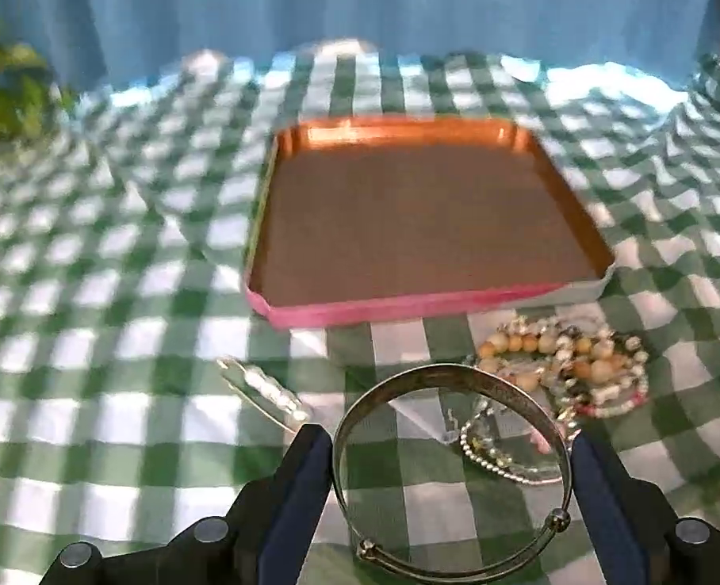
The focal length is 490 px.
Q1. Depth of the copper-coloured tray @ 289,150 from the viewer?
A1. The camera is 466 mm from the copper-coloured tray @ 289,150.

Q2. Depth of the point at 342,560 from the viewer?
A2. The camera is 201 mm from the point at 342,560.

Q3. Depth of the point at 245,403 from the viewer?
A3. The camera is 266 mm from the point at 245,403.

Q4. Depth of the point at 287,281 from the viewer?
A4. The camera is 338 mm from the point at 287,281.

Q5. Depth of the point at 138,561 from the viewer?
A5. The camera is 73 mm from the point at 138,561.

Q6. Depth of the point at 526,20 from the viewer?
A6. The camera is 541 mm from the point at 526,20.

Q7. dist the copper-coloured tray @ 289,150 to the point at 287,281?
A7. It's about 185 mm.

Q8. What's the distance from my viewpoint to the point at 299,123?
A8. I'd say 469 mm.

